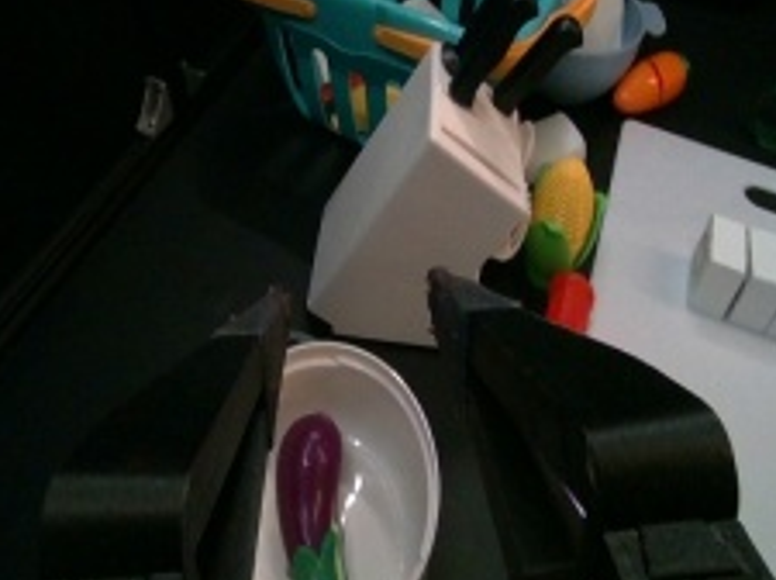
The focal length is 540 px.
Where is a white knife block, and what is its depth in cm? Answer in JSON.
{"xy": [439, 181], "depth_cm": 27.7}
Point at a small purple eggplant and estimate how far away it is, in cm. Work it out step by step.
Pixel: (308, 453)
Edges: (281, 519), (333, 517)
Size in pixels = √((333 - 281)² + (519 - 517)²) = 52 px
Real size ≈ 2.6 cm
Depth = focal length · real size / size in pixels = 540 · 2.6 / 52 = 27.0 cm
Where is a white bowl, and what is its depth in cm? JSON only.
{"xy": [391, 488], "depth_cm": 29.4}
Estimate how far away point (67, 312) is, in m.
0.377
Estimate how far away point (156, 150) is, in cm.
45.8
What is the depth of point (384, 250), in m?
0.312
